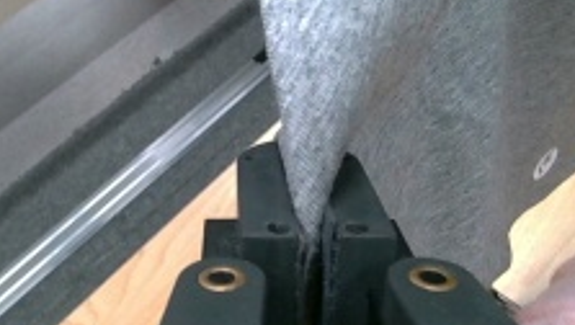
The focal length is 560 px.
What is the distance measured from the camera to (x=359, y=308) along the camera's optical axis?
0.084 m

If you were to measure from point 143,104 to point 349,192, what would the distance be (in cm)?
139.9

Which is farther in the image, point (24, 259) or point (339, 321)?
point (24, 259)

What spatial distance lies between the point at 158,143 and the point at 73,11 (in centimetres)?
71.2

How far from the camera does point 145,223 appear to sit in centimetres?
120.5

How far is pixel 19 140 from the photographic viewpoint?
140.5 cm

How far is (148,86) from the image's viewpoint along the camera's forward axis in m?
1.467

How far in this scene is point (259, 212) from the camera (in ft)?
0.285

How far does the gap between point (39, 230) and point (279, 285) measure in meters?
1.272

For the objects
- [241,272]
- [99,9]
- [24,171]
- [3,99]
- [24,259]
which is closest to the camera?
[241,272]

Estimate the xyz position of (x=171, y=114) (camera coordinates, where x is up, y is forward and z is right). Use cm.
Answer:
(11.9, 138.6, -29.4)

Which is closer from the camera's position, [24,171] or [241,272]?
[241,272]

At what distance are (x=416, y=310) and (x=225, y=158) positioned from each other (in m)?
1.229

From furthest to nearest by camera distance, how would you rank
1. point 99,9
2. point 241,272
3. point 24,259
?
point 99,9, point 24,259, point 241,272

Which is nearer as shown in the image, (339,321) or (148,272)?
(339,321)

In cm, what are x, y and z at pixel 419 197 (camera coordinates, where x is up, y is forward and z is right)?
(-1.1, 17.4, 3.9)

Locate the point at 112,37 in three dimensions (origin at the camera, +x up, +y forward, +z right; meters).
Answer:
(0.373, 1.627, -0.526)

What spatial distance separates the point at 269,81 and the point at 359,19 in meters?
1.342

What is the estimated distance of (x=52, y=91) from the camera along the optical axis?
1509 millimetres

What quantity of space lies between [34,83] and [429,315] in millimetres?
1669

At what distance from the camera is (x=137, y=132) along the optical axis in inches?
53.67

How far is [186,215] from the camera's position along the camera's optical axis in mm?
462

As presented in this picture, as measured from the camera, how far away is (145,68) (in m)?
1.513
